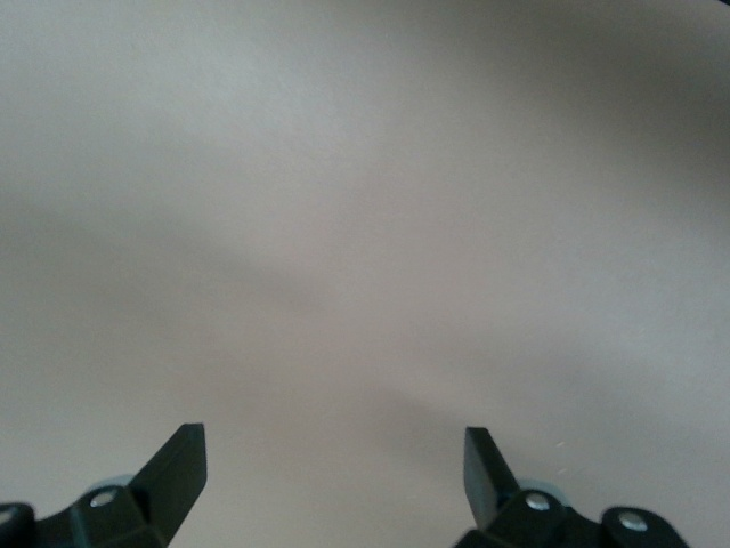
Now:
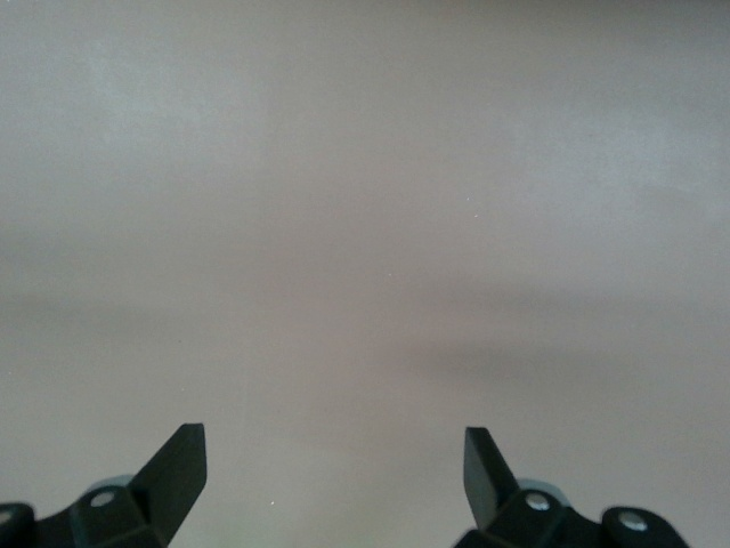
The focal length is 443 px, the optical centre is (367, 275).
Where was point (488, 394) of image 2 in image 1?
out of view
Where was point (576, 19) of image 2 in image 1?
out of view
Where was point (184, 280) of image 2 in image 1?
[141, 394]
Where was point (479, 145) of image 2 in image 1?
[606, 382]
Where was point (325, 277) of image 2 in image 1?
[323, 467]
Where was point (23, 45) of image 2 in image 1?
[60, 37]
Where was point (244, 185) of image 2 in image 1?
[263, 309]
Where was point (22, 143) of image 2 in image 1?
[11, 151]
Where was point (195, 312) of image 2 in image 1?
[140, 438]
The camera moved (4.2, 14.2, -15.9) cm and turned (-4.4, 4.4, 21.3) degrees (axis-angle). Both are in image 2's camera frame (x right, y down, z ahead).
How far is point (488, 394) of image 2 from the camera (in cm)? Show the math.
Same point in image 1: out of view, so can't triangulate
Depth: about 59.3 cm
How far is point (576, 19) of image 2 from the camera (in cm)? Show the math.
Same point in image 1: out of view, so can't triangulate
Depth: about 49.7 cm
